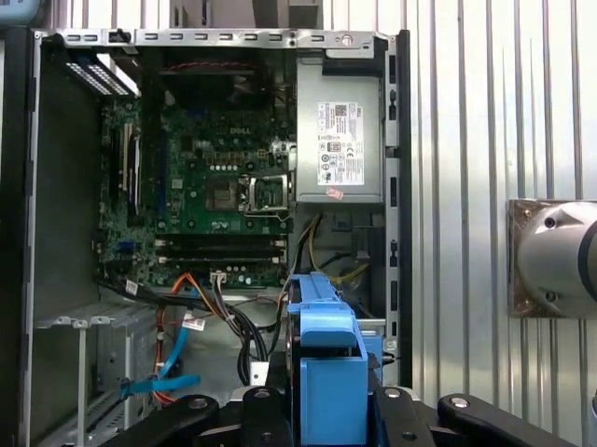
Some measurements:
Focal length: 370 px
Measured from the camera, the power supply at pixel (340, 130) is 34.0 centimetres away.
Measured from the camera, point (122, 286) is 40.6 centimetres away.
Measured from the camera, point (285, 55) is 34.3 centimetres away.
